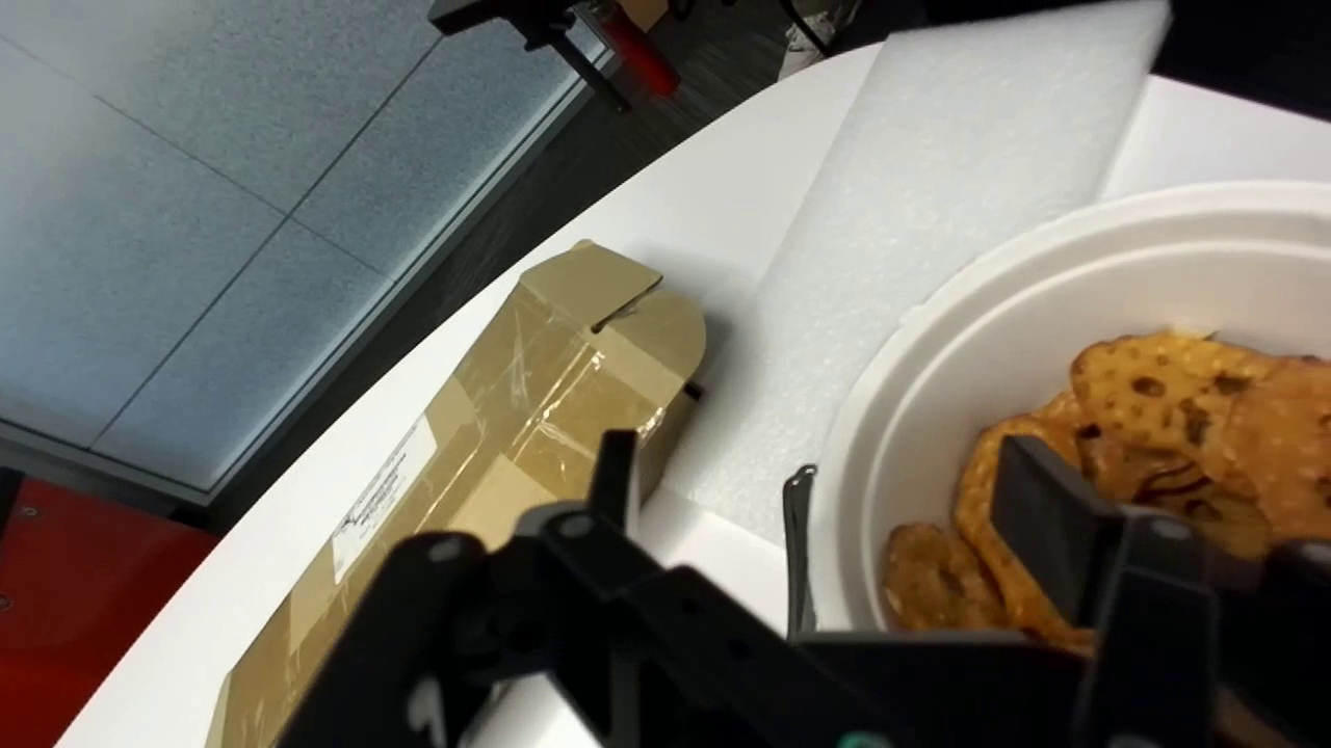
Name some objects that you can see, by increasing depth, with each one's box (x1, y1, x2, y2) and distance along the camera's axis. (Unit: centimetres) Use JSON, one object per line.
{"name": "brown cracker", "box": [1221, 359, 1331, 540], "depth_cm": 16.7}
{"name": "white bowl", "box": [808, 183, 1331, 630], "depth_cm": 17.7}
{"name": "brown cracker", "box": [1133, 462, 1211, 502], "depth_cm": 17.9}
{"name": "brown cracker", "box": [1071, 331, 1282, 495], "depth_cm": 18.5}
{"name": "brown cracker", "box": [1077, 426, 1191, 504], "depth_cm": 18.6}
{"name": "brown cracker", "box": [883, 524, 1007, 630], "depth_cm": 19.9}
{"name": "brown cracker", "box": [1030, 390, 1091, 431], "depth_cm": 20.7}
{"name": "cardboard box", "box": [207, 241, 705, 748], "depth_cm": 28.2}
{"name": "white foam sheet", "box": [664, 0, 1168, 542], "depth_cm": 29.5}
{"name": "red clamp handle", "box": [592, 0, 681, 97], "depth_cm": 57.9}
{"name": "red metal cabinet", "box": [0, 478, 216, 748], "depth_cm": 194.6}

